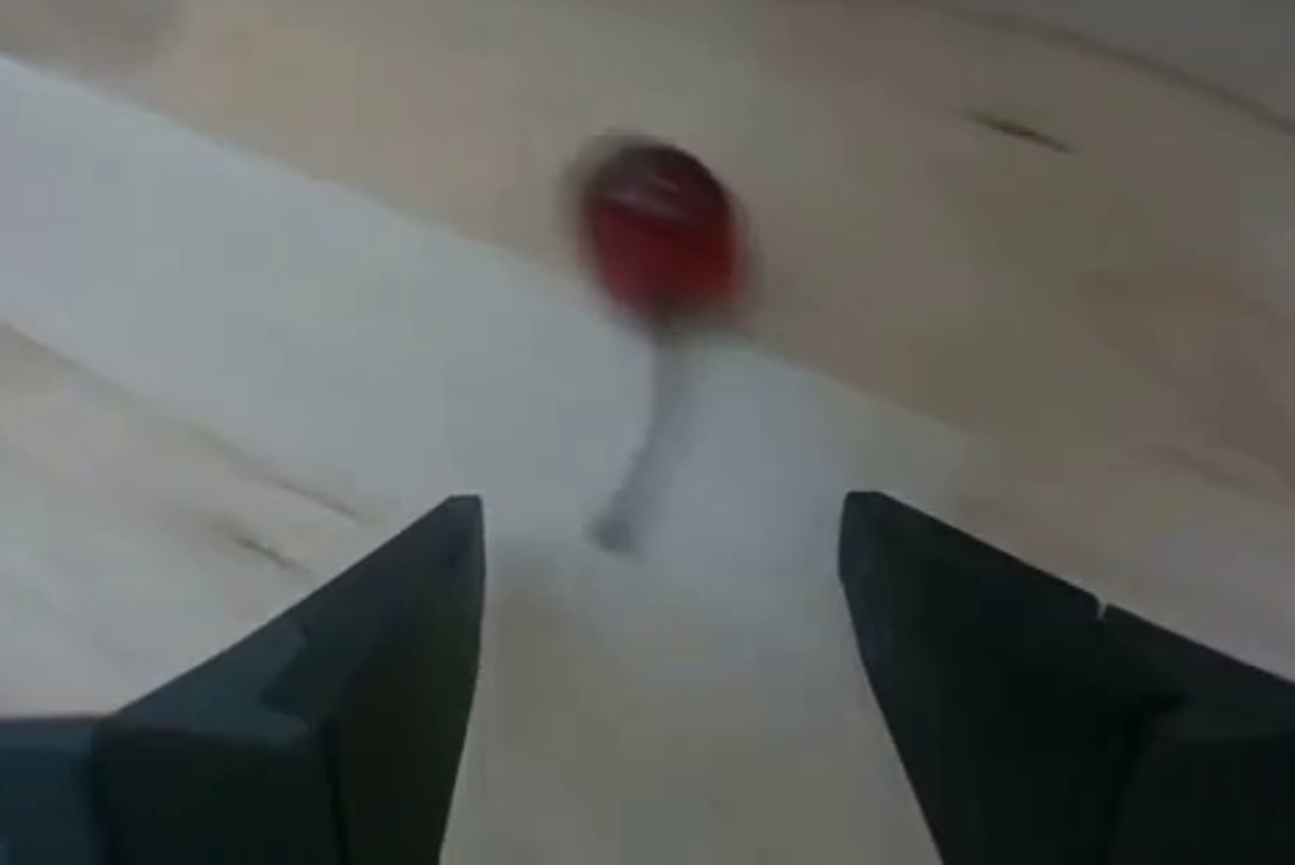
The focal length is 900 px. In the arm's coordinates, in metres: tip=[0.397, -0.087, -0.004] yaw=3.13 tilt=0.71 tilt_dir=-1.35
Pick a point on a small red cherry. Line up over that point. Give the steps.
Small red cherry: pixel (658, 222)
Where the gripper would land: (677, 538)
Error right in the image ≈ 0.000 m
Error up in the image ≈ 0.039 m
Image right, in the arm's axes = (cos(yaw), sin(yaw)) = (cos(3.13), sin(3.13)) = (-1.000, 0.012)
Image up, in the arm's axes = (-sin(yaw), cos(yaw)) = (-0.012, -1.000)
Move = error right × image right + error up × image up = 0.000 × (-1.000, 0.012) + 0.039 × (-0.012, -1.000) = (0.000, -0.039) m
Target = tip + move = (0.397, -0.087) + (0.000, -0.039) = (0.397, -0.126) m
Distance to move = √(0.000² + (-0.039)²) = 0.039 m
Lined up already (within 0.02 m)? 0.039 ≥ 0.02, so no
